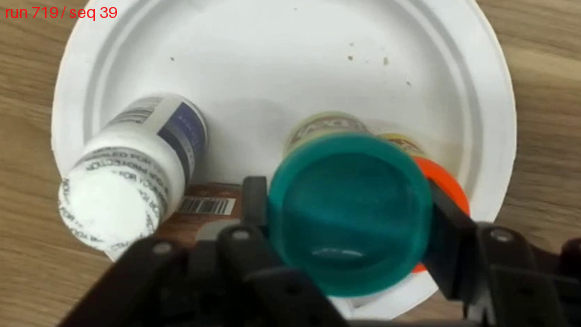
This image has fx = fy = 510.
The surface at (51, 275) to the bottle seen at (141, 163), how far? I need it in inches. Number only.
6.6

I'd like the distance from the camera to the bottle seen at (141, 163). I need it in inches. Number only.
7.4

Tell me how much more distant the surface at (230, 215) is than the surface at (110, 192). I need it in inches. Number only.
2.0

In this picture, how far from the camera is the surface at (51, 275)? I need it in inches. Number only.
12.1

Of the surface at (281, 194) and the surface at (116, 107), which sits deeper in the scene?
surface at (116, 107)

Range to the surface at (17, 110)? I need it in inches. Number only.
10.5

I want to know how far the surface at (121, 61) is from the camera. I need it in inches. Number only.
9.5

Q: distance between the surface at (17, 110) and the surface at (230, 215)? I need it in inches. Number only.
5.4

